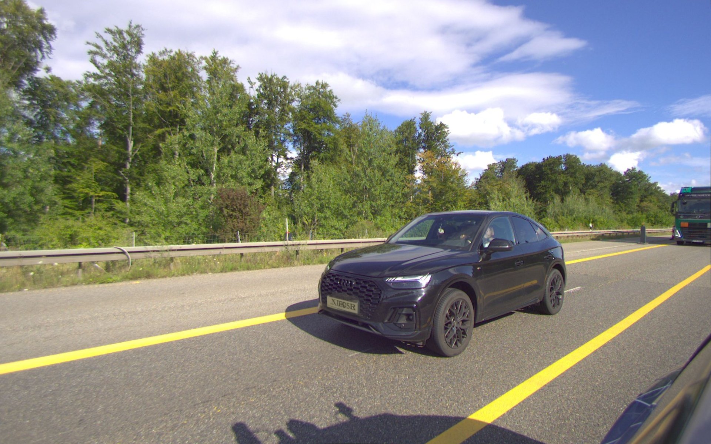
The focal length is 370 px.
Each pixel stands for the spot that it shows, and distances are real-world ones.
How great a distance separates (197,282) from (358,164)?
22.5m

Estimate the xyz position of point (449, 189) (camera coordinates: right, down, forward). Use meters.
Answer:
(20.16, -5.41, 74.76)

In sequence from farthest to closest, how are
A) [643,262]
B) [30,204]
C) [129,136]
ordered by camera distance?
[129,136]
[30,204]
[643,262]

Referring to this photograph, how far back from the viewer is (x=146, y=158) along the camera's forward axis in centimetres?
5167

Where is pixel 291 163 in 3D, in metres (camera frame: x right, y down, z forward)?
(-10.85, -9.49, 66.84)

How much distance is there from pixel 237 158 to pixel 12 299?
54.1 feet

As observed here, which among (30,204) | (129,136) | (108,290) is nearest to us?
(108,290)

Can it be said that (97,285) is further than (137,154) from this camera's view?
No

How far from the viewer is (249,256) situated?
11.1 meters

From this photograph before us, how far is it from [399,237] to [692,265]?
12.7 m

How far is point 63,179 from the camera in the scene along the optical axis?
5086 cm

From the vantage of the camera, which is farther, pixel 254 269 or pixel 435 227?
pixel 254 269

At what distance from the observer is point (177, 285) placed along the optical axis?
7.93 metres

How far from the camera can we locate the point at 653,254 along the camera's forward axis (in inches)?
642

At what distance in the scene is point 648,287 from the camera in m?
8.17

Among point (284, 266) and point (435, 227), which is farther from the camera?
point (284, 266)

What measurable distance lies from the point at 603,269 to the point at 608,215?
240ft

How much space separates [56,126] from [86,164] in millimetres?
10641

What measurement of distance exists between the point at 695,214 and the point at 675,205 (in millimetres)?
1270

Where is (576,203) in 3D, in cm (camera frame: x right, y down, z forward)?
(4161, -255, 6769)

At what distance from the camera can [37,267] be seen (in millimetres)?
7982

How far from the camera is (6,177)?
55.6 ft

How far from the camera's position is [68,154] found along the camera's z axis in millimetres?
49886
